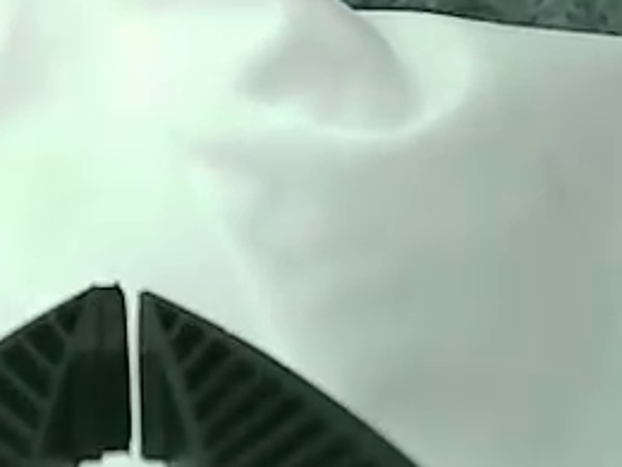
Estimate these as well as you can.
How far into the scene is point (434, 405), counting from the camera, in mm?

The camera is 182 mm from point (434, 405).

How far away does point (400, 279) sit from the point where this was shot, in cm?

Somewhere near 17.8 cm.

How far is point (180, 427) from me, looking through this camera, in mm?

Around 107 mm.

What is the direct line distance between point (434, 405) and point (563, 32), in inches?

2.6 in

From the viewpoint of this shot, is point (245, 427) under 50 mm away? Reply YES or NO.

NO.

